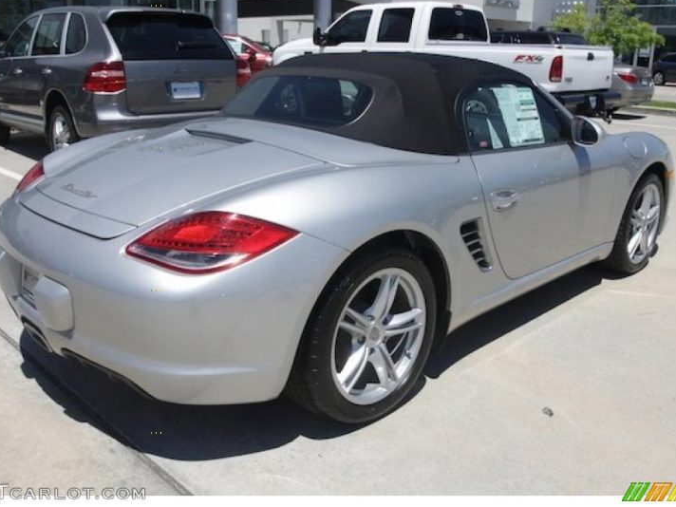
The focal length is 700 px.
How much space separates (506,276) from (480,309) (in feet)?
0.78

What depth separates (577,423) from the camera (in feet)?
9.83

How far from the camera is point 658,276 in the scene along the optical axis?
4.87 meters

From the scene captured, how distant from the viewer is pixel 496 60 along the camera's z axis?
1009 centimetres

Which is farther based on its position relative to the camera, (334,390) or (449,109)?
(449,109)

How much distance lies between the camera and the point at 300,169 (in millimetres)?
2720

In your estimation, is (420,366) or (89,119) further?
(89,119)

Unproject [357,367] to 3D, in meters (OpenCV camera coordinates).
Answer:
(0.08, 0.47, 2.85)

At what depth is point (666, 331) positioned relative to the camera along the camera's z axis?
13.0 ft

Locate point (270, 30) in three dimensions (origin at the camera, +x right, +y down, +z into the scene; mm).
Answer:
(-4494, -14739, 45845)

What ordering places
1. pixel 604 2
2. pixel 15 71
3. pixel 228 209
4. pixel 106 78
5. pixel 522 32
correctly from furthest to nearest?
pixel 604 2 > pixel 522 32 > pixel 15 71 > pixel 106 78 > pixel 228 209

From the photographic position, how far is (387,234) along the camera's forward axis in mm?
2809

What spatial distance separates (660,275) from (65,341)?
4.01 m

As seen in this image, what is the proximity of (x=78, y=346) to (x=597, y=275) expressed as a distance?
3558 mm

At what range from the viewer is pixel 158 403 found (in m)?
3.08

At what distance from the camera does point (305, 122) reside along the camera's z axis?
11.1 ft

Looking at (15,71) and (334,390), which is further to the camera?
(15,71)

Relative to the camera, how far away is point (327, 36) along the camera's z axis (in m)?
11.8

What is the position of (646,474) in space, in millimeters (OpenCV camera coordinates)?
(1180, 845, 2673)

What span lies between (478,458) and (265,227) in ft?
4.06

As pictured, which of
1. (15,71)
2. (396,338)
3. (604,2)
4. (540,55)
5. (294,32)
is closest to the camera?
(396,338)

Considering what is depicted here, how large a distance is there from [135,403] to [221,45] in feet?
17.2

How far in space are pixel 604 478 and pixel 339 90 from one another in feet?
6.89
